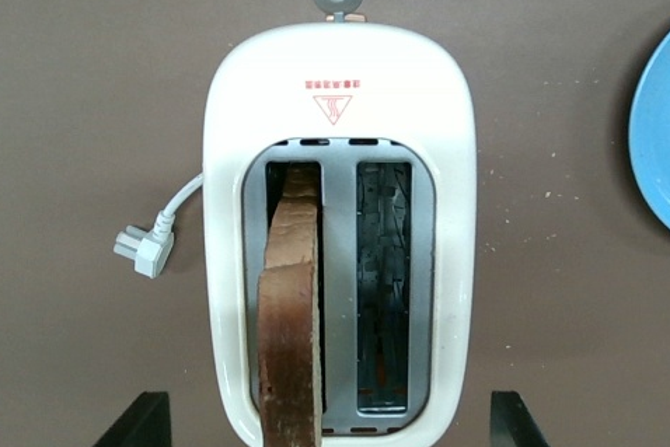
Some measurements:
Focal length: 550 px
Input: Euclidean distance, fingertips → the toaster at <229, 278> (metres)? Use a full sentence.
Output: The straight-line distance between the gripper tips and the toaster at <229, 278> is 0.108 m.
